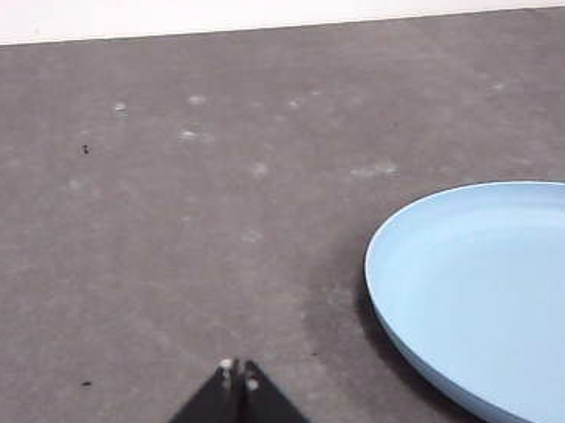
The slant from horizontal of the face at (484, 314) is 1°.
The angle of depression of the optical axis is 30°.
